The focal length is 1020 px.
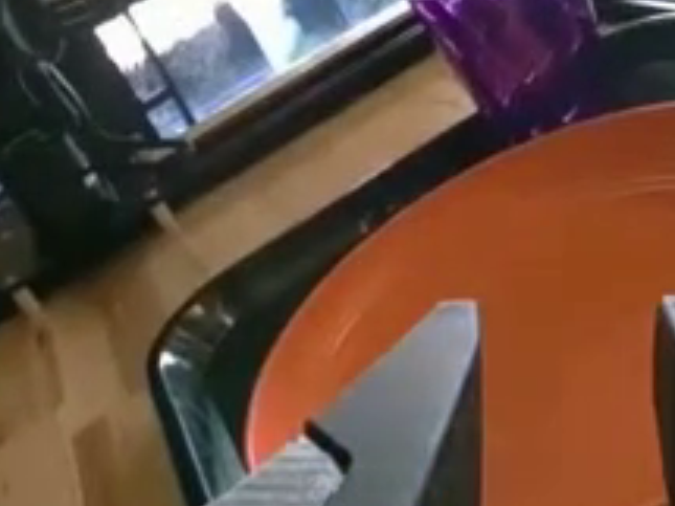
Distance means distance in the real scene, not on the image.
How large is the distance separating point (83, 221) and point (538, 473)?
0.478 meters

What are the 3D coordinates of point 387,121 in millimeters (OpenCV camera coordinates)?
(37, -93, 713)

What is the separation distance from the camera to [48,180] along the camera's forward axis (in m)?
0.729

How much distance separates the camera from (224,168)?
771 mm

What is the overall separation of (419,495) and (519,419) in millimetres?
319

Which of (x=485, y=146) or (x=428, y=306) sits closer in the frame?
(x=428, y=306)

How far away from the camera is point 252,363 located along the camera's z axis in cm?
51.4

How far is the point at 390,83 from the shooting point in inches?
30.75

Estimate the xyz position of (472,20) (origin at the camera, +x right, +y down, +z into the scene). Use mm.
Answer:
(67, -115, 491)

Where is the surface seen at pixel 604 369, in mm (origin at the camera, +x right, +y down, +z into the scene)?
(100, 43, 372)

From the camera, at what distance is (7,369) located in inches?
26.32

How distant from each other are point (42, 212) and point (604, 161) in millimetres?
427

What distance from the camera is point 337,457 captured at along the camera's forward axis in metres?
0.071

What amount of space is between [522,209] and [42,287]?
16.03 inches

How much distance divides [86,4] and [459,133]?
0.232m

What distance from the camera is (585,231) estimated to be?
1.458 ft

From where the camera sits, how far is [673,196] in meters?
0.426

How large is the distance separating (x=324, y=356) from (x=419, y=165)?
17.5cm

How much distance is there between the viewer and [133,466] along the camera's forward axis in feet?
1.636
